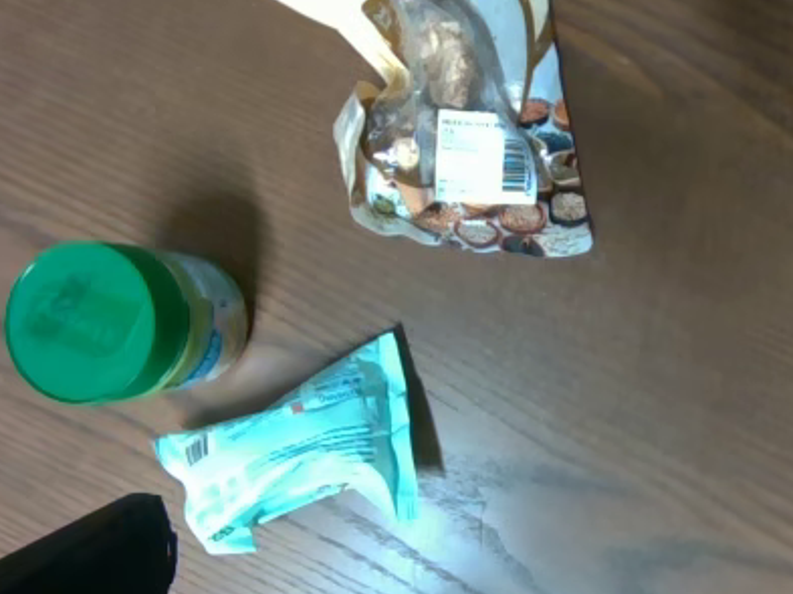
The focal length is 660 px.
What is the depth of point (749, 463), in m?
0.31
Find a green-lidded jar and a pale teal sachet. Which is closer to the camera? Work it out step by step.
Green-lidded jar: at (126, 324), depth ≈ 25.5 cm
Pale teal sachet: at (323, 443), depth ≈ 28.5 cm
Compare the depths: 25.5 < 28.5
Closer to the camera: green-lidded jar
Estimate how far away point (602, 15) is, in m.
0.32
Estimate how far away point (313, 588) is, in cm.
32.9
